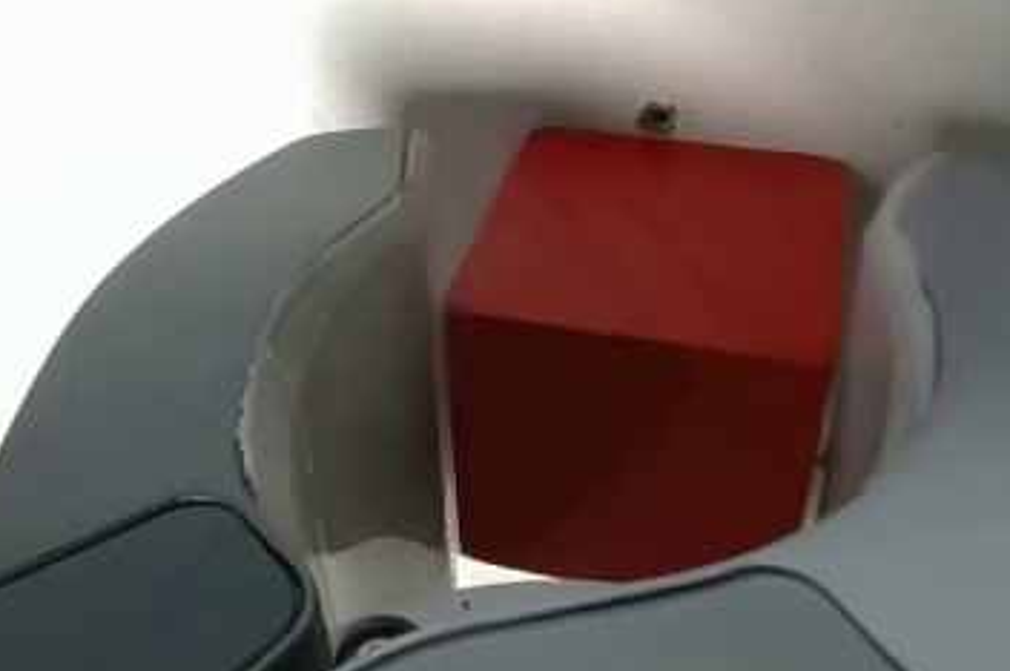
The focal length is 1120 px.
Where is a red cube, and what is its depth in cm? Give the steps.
Position in the image: (647, 288)
Opposite edges: (447, 342), (829, 379)
Size in pixels = √((829 - 447)² + (379 - 342)²) = 384 px
Physical size ≈ 3.8 cm
Depth = focal length · physical size / size in pixels = 1120 · 3.8 / 384 = 11.1 cm
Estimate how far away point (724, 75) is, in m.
0.14
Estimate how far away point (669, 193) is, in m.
0.13
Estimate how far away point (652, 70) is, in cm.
13.8
